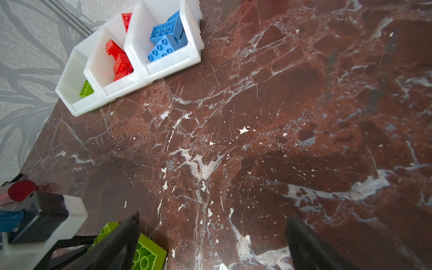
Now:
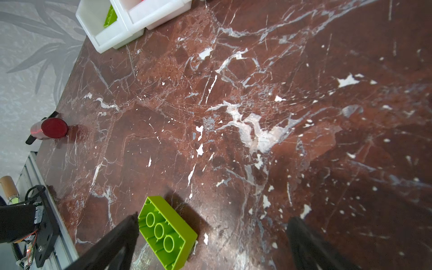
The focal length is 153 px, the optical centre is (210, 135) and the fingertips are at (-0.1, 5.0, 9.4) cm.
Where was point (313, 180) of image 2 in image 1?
[233, 191]
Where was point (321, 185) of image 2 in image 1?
[237, 193]
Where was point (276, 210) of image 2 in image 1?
[216, 217]
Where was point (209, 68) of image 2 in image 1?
[168, 125]
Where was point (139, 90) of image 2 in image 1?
[113, 144]
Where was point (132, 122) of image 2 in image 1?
[108, 172]
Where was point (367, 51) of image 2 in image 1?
[250, 113]
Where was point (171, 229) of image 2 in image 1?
[146, 251]
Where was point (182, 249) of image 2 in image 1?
[155, 263]
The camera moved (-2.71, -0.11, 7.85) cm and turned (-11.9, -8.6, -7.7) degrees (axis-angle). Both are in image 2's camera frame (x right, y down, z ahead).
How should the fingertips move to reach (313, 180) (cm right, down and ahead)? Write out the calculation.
Match in image 1: (233, 191)
Lens distortion: small
Without the rotation = (233, 191) rotated by (11.9, 8.6, 7.7) degrees = (250, 162)
Disparity in x = 250 - 313 = -63 px
Pixels from centre = 250 - 210 = 40 px
Depth = (focal length * move right - pixels from centre * move ahead) / disparity = (153 * (-2.71) - 40 * 7.85) / (-63) = (-414.63 - 314) / (-63) = -728.63 / (-63) = 11.6 cm
Right of the camera ≈ 7.9 cm
Down from the camera ≈ 3.2 cm
Offset = (right, down, depth) - fingertips = (7.9, 3.2, 11.6) - (-0.1, 5.0, 9.4) = (8.0, -1.8, 2.2) cm
Is that point where the fingertips would close? no
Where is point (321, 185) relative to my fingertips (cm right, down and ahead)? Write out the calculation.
Match in image 1: (237, 193)
Lens distortion: small
Without the rotation = (237, 193) rotated by (11.9, 8.6, 7.7) degrees = (253, 165)
Disparity in x = 253 - 321 = -68 px
Pixels from centre = 253 - 210 = 43 px
Depth = (focal length * move right - pixels from centre * move ahead) / disparity = (153 * (-2.71) - 43 * 7.85) / (-68) = (-414.63 - 337.55) / (-68) = -752.18 / (-68) = 11.1 cm
Right of the camera ≈ 8.1 cm
Down from the camera ≈ 3.4 cm
Offset = (right, down, depth) - fingertips = (8.1, 3.4, 11.1) - (-0.1, 5.0, 9.4) = (8.2, -1.6, 1.7) cm
Is that point where the fingertips would close? no
